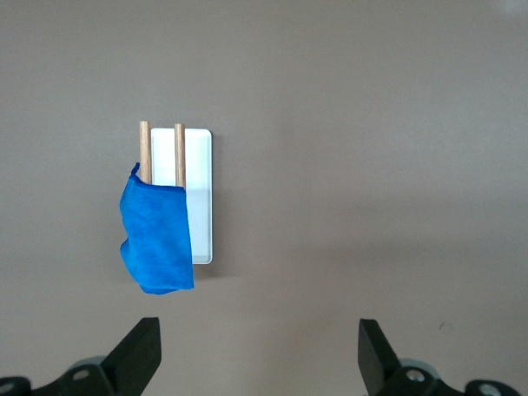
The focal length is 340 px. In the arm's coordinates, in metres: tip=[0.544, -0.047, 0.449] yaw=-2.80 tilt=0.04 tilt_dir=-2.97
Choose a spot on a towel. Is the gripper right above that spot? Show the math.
Towel: pixel (155, 251)
Spot straight below the gripper: (266, 223)
Error right in the picture ≈ -0.156 m
Error up in the picture ≈ -0.017 m
Picture right, in the arm's axes = (cos(yaw), sin(yaw)) = (cos(-2.80), sin(-2.80)) = (-0.942, -0.335)
Picture up, in the arm's axes = (-sin(yaw), cos(yaw)) = (0.335, -0.942)
Move = error right × picture right + error up × picture up = -0.156 × (-0.942, -0.335) + (-0.017) × (0.335, -0.942) = (0.141, 0.068) m
Target = tip + move = (0.544, -0.047) + (0.141, 0.068) = (0.685, 0.021) m
Length of the move = √(0.141² + 0.068²) = 0.157 m
Lined up (within 0.02 m)? 0.157 ≥ 0.02, so no
